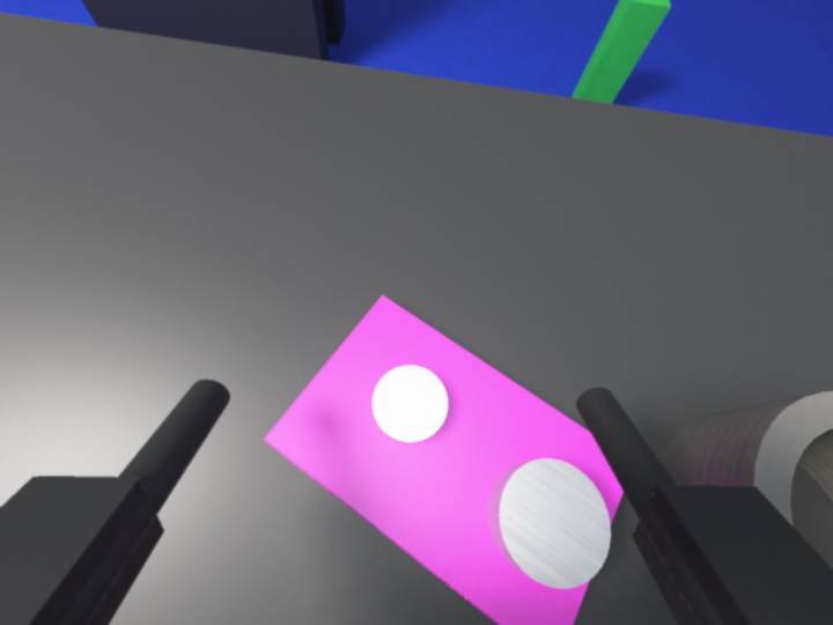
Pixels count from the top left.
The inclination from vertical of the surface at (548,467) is 90 deg.
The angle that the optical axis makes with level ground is 66 deg.
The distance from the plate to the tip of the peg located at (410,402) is 0.3 in.
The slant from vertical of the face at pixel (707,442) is 0 deg.
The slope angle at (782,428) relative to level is 0 deg.
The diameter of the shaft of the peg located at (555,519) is 1.5 in.
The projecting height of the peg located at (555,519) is 0.6 in.
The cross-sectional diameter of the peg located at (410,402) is 1.2 in.
